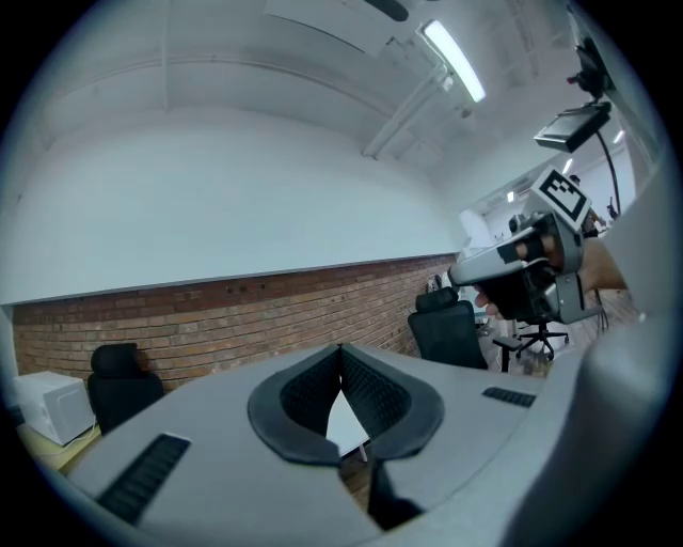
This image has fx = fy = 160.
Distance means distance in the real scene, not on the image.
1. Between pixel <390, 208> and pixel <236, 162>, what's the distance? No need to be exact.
distance from pixel <390, 208> to pixel <236, 162> is roughly 1421 millimeters
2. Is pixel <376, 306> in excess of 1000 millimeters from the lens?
yes
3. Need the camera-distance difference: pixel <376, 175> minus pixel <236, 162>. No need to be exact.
Measured from the camera, pixel <376, 175> sits behind pixel <236, 162> by 800 millimeters.
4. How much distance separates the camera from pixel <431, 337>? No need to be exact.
Along the camera's viewing axis, pixel <431, 337> is 1042 millimeters out.
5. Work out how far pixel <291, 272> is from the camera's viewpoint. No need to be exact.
Pixel <291, 272> sits 1013 millimeters from the camera.
